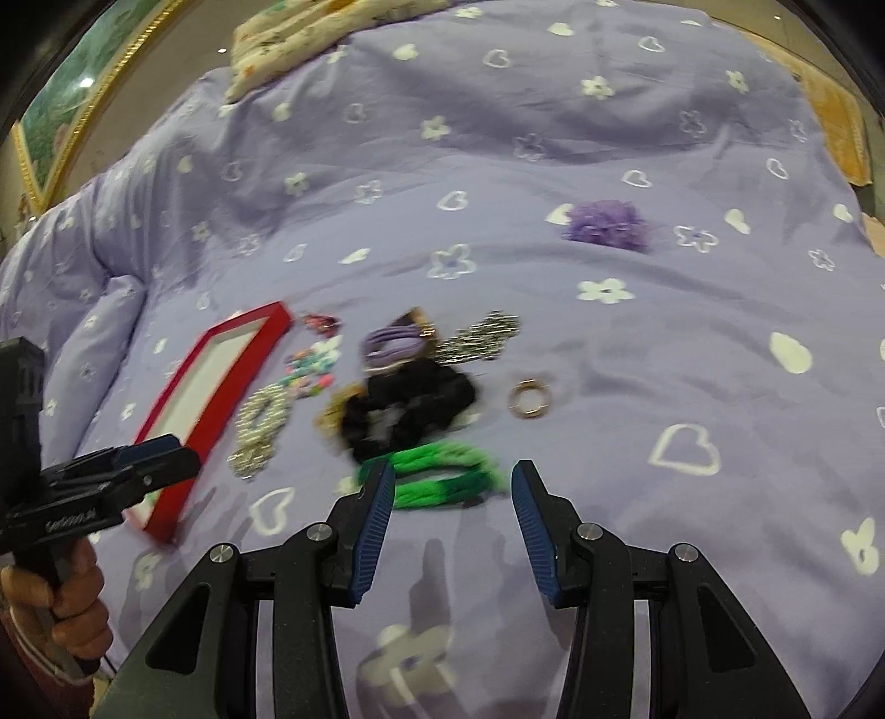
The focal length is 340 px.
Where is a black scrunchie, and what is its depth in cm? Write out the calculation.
Position in the image: (431, 392)
Endpoints: (341, 431), (470, 381)
Apparent size = √((470 - 341)² + (431 - 381)²) = 138 px
Real size ≈ 8.3 cm
Depth = focal length · real size / apparent size = 340 · 8.3 / 138 = 20.4 cm
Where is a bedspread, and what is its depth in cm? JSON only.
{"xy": [711, 368], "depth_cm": 16.1}
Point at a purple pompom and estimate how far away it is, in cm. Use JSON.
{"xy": [613, 223], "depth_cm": 24.5}
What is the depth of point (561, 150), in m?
0.36
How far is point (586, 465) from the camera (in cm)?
15.4
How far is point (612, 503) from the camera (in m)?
0.13
